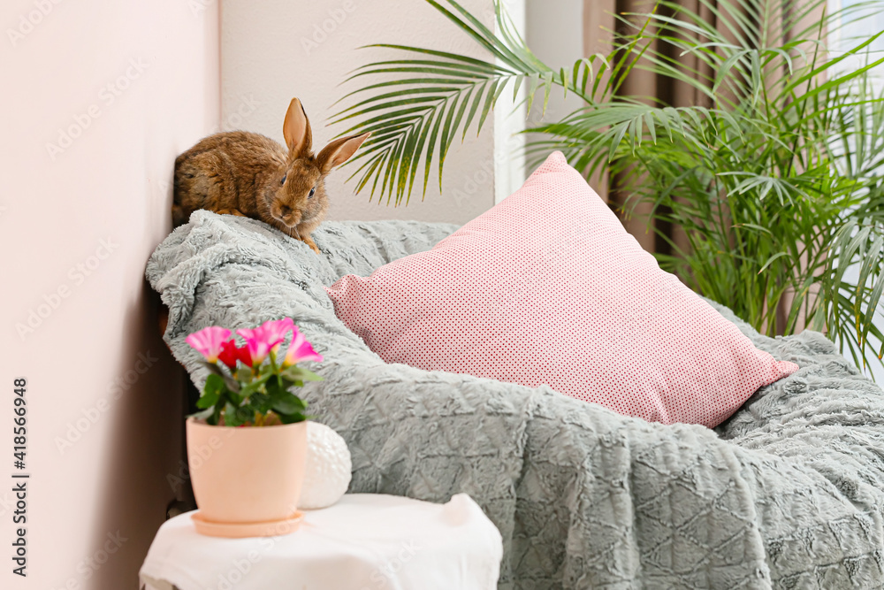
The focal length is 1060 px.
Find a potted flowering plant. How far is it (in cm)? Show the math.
Pixel: (250, 429)
Edge pixels: (241, 535), (261, 325)
Size in the image = √((261 - 241)² + (535 - 325)²) = 211 px
Physical size ≈ 20.1 cm
Depth = focal length · physical size / size in the image = 1060 · 20.1 / 211 = 101.0 cm
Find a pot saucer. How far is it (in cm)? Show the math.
Pixel: (247, 527)
Edge pixels: (194, 525), (300, 525)
Size in the image = 300 - 194 = 106 px
Physical size ≈ 10.1 cm
Depth = focal length · physical size / size in the image = 1060 · 10.1 / 106 = 101.0 cm
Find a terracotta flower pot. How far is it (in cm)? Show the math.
Pixel: (247, 471)
Edge pixels: (190, 470), (303, 472)
Size in the image = √((303 - 190)² + (472 - 470)²) = 113 px
Physical size ≈ 10.7 cm
Depth = focal length · physical size / size in the image = 1060 · 10.7 / 113 = 100.4 cm
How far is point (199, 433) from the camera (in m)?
0.994
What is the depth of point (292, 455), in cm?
100.6
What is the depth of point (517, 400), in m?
1.205
